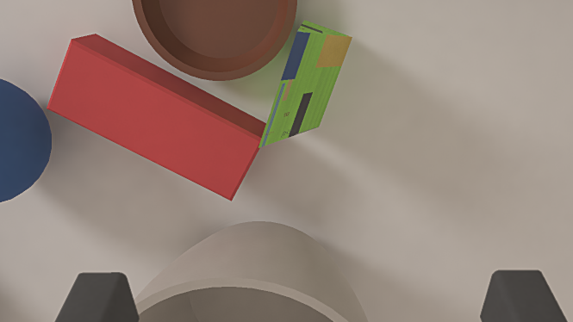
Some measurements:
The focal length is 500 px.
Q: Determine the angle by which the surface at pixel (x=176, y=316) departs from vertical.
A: 16°
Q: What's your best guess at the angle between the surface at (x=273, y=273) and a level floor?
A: 87°
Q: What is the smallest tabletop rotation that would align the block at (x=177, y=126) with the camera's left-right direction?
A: 28°
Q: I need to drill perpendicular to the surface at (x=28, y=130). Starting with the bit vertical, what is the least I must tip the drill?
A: 77°
